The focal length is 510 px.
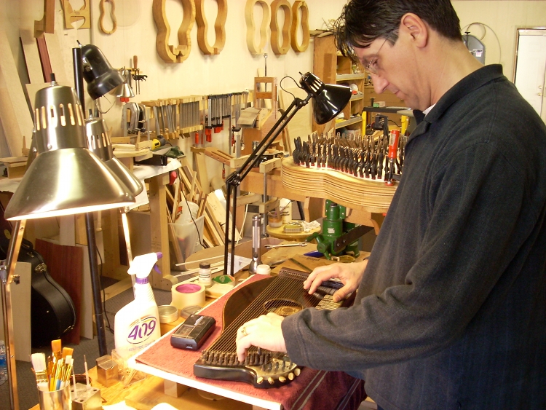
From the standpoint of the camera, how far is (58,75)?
3.42 meters

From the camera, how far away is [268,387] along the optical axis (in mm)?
1097

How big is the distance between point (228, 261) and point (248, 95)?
3490 mm

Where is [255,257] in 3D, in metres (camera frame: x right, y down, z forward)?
(-0.07, 0.20, 1.93)

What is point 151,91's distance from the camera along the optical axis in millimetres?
4309

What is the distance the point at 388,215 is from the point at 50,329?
2.56 metres

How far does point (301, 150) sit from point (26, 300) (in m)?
1.80

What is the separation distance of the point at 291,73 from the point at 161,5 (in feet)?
8.94

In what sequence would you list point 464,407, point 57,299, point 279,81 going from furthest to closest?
point 279,81, point 57,299, point 464,407

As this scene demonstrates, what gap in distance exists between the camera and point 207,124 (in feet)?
15.5

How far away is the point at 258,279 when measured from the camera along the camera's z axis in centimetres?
170

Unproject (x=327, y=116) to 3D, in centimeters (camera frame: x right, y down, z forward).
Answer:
(21, -34, 194)

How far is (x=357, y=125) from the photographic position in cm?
742

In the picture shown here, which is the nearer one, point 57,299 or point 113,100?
point 57,299

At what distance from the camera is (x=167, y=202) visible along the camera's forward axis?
444 centimetres

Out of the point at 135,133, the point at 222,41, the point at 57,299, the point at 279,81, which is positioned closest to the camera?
the point at 57,299

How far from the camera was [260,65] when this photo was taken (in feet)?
19.4

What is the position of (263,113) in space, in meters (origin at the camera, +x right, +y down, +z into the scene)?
(-0.09, -0.87, 4.86)

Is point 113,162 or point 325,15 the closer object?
point 113,162

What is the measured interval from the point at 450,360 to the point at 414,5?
0.68 meters

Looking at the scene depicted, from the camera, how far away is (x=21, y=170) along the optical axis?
9.64 feet

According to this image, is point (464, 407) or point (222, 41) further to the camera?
point (222, 41)

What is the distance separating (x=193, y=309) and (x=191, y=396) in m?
0.37
